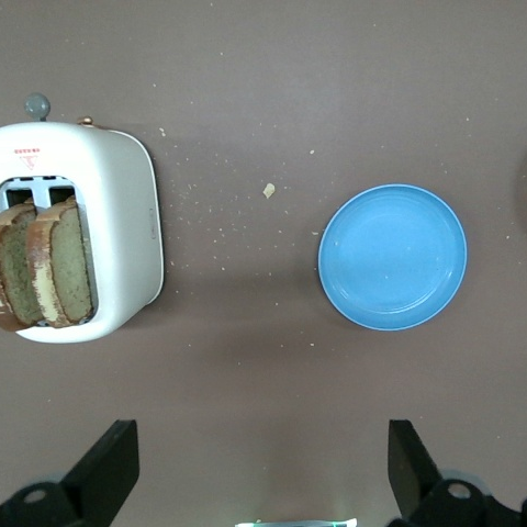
Operator: To reach the bread slice at (3, 279), how far do I go left or right, up or down, forward or back?
A. 23 cm to the left, 4 cm up and 19 cm forward B. 23 cm to the right, 4 cm down and 19 cm forward C. 23 cm to the left, 4 cm down and 19 cm forward D. 23 cm to the right, 4 cm up and 19 cm forward
Robot: A. 23 cm to the left, 4 cm up and 19 cm forward
Operator: To reach the toasted slice at (54, 236), how far do I go left or right, up or down, forward or back?
A. 19 cm to the left, 7 cm up and 20 cm forward B. 19 cm to the right, 7 cm up and 20 cm forward C. 19 cm to the right, 7 cm down and 20 cm forward D. 19 cm to the left, 7 cm down and 20 cm forward
Robot: A. 19 cm to the left, 7 cm up and 20 cm forward
